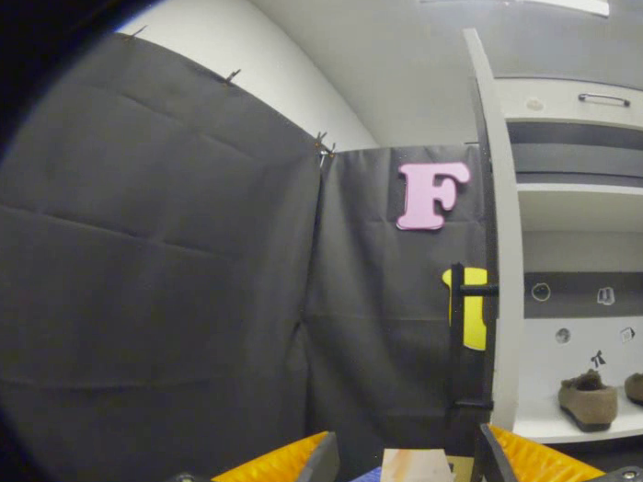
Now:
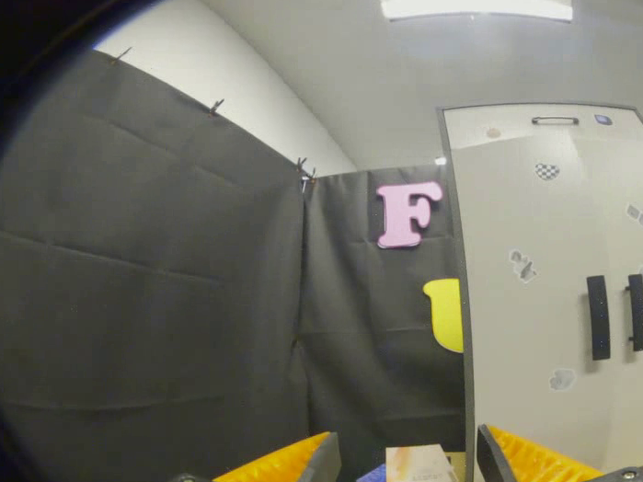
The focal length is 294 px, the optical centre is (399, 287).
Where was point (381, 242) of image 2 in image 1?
[400, 223]
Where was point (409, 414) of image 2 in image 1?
[414, 411]
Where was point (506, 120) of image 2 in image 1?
[550, 94]
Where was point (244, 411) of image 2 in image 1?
[235, 398]
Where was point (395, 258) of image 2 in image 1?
[414, 242]
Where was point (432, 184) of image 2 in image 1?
[460, 165]
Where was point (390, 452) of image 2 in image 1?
[388, 454]
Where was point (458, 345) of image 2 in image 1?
[477, 339]
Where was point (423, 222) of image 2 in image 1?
[447, 204]
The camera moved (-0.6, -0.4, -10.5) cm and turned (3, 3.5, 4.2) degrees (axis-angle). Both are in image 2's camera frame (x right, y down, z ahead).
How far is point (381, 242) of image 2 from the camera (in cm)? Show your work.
Same point in image 1: (400, 223)
Lens distortion: too large to triangulate
Estimated depth ≈ 130.0 cm
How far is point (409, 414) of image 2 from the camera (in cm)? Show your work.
Same point in image 1: (414, 411)
Lens distortion: too large to triangulate
Estimated depth ≈ 111.8 cm
